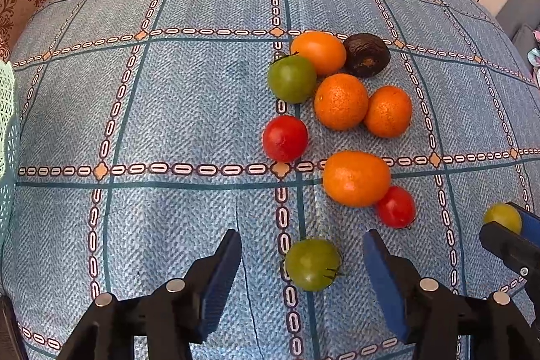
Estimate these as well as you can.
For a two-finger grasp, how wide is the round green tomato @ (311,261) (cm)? 3.0cm
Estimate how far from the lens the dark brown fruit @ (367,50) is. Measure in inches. 7.3in
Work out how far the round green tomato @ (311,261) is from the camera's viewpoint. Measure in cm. 13.1cm
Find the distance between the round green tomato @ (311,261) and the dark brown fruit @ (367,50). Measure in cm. 15.9cm
